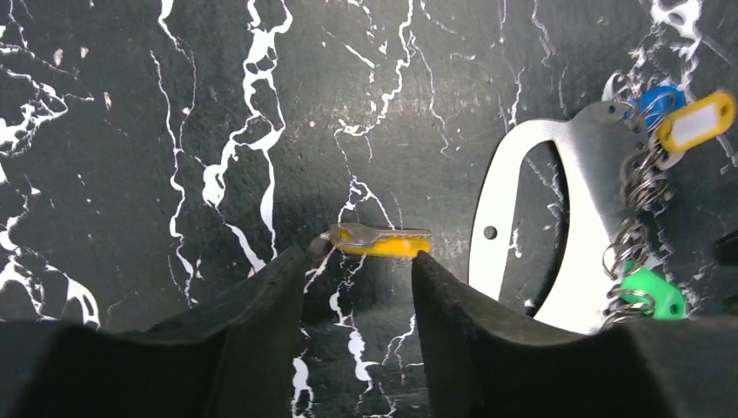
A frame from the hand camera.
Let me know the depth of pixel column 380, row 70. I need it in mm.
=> 188 millimetres
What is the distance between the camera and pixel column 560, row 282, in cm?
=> 20.5 centimetres
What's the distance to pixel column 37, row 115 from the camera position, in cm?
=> 17.8 centimetres
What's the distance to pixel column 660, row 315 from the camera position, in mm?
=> 209 millimetres
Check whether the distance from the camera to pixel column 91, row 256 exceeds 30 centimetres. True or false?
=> false
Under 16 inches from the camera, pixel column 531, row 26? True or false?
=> true
